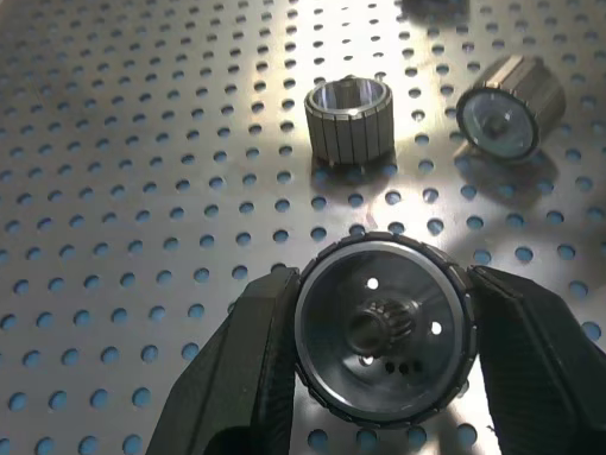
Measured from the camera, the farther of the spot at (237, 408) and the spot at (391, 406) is the spot at (391, 406).
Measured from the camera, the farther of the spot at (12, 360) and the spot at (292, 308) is the spot at (12, 360).
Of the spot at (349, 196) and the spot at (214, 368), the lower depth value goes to the spot at (214, 368).
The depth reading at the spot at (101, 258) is 19.0 centimeters.
